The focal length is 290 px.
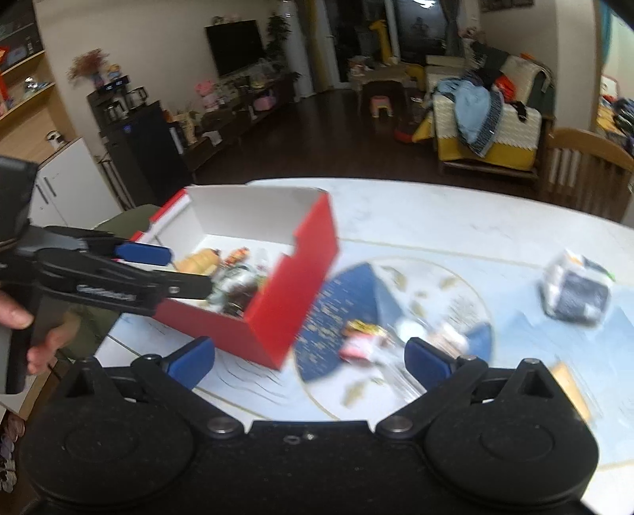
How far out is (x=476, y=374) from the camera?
75 mm

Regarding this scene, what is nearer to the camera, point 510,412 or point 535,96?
point 510,412

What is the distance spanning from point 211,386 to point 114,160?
2367 mm

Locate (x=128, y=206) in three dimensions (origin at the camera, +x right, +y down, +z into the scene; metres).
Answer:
(-1.541, -0.541, 2.104)

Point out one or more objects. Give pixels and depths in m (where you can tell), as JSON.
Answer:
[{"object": "red-yellow packet", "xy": [362, 337], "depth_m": 0.311}, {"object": "blue patterned mat", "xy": [345, 317], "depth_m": 0.368}, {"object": "white-navy bag", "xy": [575, 292]}]

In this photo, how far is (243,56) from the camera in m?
2.99

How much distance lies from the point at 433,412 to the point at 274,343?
25.9 centimetres

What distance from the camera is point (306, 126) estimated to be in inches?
118.88

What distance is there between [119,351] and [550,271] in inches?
25.22

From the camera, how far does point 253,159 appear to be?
2.62 metres

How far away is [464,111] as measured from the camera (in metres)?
1.33

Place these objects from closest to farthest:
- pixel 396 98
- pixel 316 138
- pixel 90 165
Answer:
pixel 90 165 → pixel 316 138 → pixel 396 98

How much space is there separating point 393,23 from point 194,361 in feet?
16.53

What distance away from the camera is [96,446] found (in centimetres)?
3.9

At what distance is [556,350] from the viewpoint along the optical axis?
0.26 metres

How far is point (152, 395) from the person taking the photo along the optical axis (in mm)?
68

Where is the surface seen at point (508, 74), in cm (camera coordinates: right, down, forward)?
(142.5, -142.1, 140.5)
